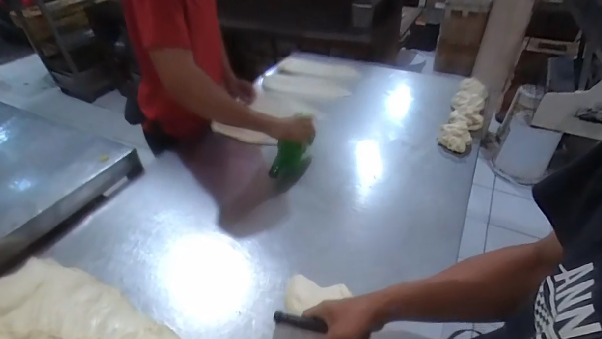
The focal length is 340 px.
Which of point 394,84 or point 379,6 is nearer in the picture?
point 394,84

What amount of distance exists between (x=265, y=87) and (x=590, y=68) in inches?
68.58

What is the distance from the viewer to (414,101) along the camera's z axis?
4.290 ft

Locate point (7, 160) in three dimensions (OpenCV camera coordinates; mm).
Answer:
(-873, -26, 1004)

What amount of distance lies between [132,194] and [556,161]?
94.62 inches

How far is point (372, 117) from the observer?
1.481 meters

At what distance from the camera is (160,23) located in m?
0.848

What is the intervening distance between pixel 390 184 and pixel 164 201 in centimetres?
63.6

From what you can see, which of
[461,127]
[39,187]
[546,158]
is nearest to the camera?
[39,187]

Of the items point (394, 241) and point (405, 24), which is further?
point (405, 24)

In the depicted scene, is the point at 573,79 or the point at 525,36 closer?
the point at 573,79

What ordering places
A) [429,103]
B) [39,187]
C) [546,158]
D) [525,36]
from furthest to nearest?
[525,36], [546,158], [429,103], [39,187]

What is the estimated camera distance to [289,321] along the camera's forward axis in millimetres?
572

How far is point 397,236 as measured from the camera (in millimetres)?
813

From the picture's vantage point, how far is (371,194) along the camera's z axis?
36.31 inches

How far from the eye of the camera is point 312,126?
1.096 metres

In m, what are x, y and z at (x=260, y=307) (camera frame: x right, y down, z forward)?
(-0.081, 0.277, 0.675)

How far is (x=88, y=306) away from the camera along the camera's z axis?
636 mm

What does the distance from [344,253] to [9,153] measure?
1.072m

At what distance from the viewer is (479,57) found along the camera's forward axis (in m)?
2.249

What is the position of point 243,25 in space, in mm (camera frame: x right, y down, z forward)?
(-296, -745, 1743)

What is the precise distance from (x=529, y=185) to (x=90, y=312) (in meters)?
2.341

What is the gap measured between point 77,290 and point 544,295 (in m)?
0.763
